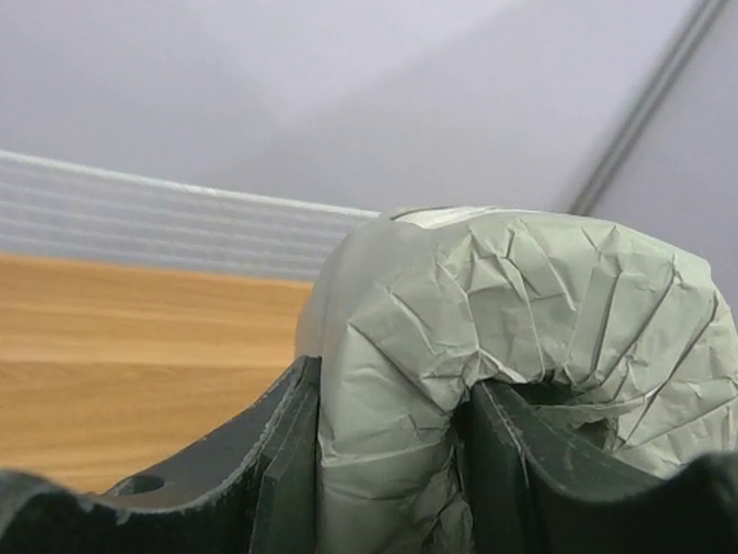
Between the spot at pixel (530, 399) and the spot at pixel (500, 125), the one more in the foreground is the spot at pixel (530, 399).
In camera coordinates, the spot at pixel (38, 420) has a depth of 29 centimeters.
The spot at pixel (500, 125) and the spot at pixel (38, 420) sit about 75 centimeters from each other.
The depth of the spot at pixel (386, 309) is 12 centimeters.
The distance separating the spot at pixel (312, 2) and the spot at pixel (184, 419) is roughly 51 centimeters.
